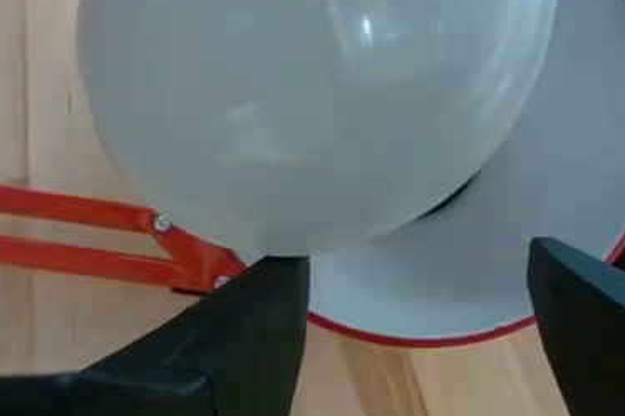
What horizontal-and-vertical displacement aligns the gripper with the bulb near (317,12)? [cm] left 2.1, up 4.9
At what distance from the camera does the bulb appear? [cm] Just the number. 8.7
